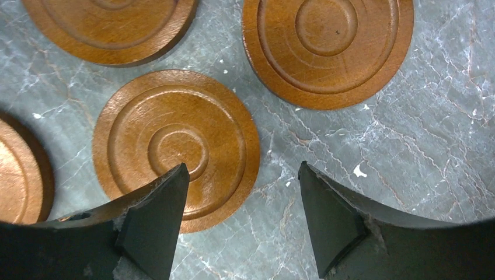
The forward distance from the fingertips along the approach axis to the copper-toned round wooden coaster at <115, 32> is 7.1 centimetres.
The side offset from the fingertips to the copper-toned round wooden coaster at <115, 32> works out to 8.1 centimetres left.
